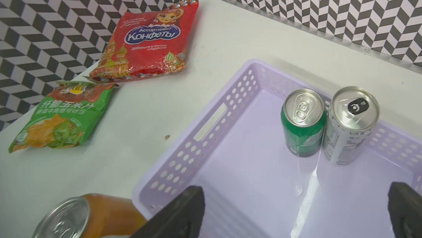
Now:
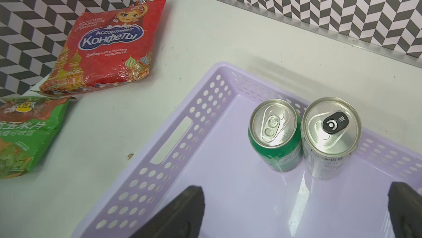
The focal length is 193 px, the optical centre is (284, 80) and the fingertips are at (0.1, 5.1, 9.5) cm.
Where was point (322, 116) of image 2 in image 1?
[347, 101]
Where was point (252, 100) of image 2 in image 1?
[275, 95]
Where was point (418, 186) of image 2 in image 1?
out of view
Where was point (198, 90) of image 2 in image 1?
[234, 81]
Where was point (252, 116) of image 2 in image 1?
[286, 100]
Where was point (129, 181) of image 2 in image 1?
[177, 151]
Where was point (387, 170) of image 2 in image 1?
[395, 160]
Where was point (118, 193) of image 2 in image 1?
[168, 161]
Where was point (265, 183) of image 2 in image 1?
[285, 166]
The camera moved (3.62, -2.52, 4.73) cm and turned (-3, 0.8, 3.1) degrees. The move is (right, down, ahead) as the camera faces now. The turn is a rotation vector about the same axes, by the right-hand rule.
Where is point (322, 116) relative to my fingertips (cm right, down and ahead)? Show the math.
In image 1: (347, 101)
Lens distortion: small
With the camera's turn undone = (347, 101) rotated by (3, -0.8, -3.1) degrees = (345, 87)
Disparity in y = 87 - 116 = -29 px
Pixels from centre = 87 - 80 = 7 px
Depth = (focal length × move down - pixels from centre × move ahead) / disparity = (193 × (-2.52) - 7 × 4.73) / (-29) = (-486.36 - 33.11) / (-29) = -519.47 / (-29) = 17.9 cm
Right of the camera ≈ 3.5 cm
Down from the camera ≈ 3.1 cm
Offset = (right, down, depth) - fingertips = (3.5, 3.1, 17.9) - (0.1, 5.1, 9.5) = (3.4, -2.0, 8.4) cm
Between the fingers? no
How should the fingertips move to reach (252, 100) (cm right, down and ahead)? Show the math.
In image 1: (275, 95)
Lens distortion: small
With the camera's turn undone = (275, 95) rotated by (3, -0.8, -3.1) degrees = (273, 85)
Disparity in x = 273 - 252 = 21 px
Pixels from centre = 273 - 284 = -11 px
Depth = (focal length × move right - pixels from centre × move ahead) / disparity = (193 × 3.62 - (-11) × 4.73) / 21 = (698.66 - (-52.03)) / 21 = 750.69 / 21 = 35.7 cm
Right of the camera ≈ -6.0 cm
Down from the camera ≈ 3.5 cm
Offset = (right, down, depth) - fingertips = (-6.0, 3.5, 35.7) - (0.1, 5.1, 9.5) = (-6.1, -1.6, 26.2) cm
Between the fingers? no
